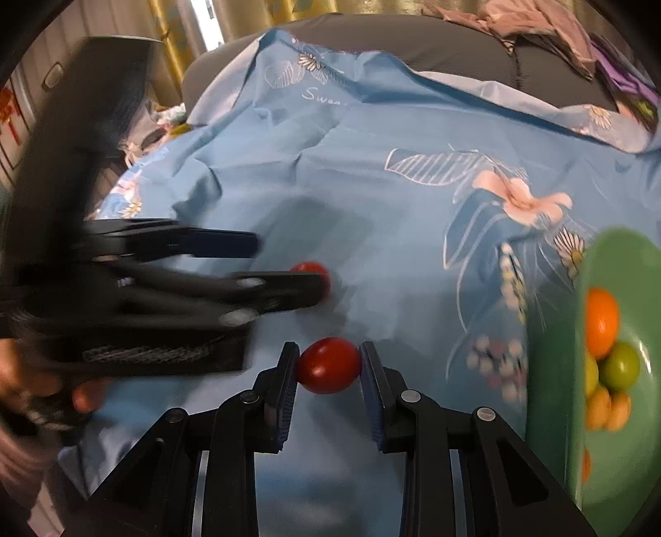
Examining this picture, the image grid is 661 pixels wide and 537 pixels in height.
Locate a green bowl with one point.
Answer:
(644, 289)

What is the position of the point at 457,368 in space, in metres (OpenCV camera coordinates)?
(0.068, 0.045, 0.118)

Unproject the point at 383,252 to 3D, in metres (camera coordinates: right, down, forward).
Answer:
(0.039, -0.022, 0.178)

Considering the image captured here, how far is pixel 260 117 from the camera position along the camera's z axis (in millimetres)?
355

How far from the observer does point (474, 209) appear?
15.6 centimetres

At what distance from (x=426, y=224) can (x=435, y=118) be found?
249mm

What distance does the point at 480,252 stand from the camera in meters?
0.146

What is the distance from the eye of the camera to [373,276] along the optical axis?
0.169m

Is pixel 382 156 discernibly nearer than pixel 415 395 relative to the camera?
No

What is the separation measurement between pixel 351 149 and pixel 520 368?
0.712 ft

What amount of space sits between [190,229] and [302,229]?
0.092m

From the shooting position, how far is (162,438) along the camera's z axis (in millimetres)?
53

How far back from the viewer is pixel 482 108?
311 millimetres

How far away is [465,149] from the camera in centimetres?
23.8

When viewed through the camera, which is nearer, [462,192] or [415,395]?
[415,395]

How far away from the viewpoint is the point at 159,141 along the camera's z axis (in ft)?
1.606

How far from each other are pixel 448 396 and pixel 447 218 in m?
0.133

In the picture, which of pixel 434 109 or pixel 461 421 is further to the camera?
pixel 434 109

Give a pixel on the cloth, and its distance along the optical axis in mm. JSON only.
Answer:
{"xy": [413, 207], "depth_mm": 192}
